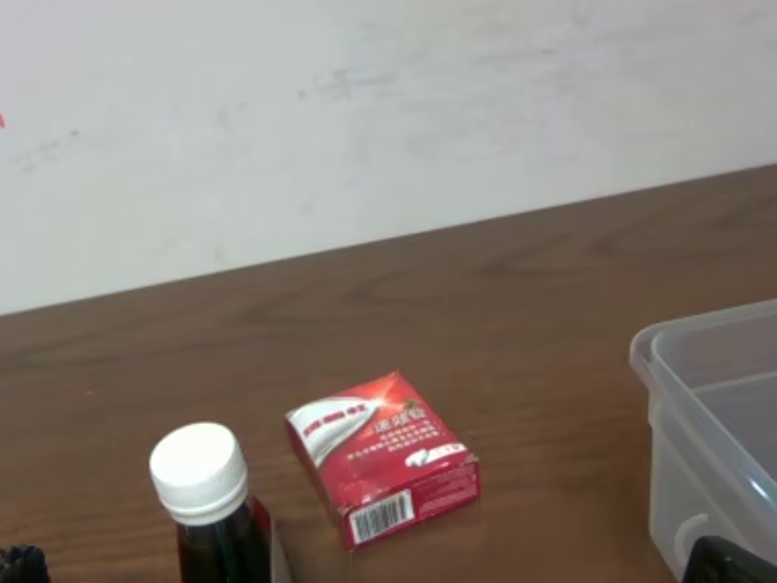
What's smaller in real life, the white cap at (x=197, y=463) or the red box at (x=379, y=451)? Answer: white cap
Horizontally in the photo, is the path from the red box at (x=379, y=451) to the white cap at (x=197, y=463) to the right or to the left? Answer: left
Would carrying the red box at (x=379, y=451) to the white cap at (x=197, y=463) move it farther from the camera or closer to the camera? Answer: closer
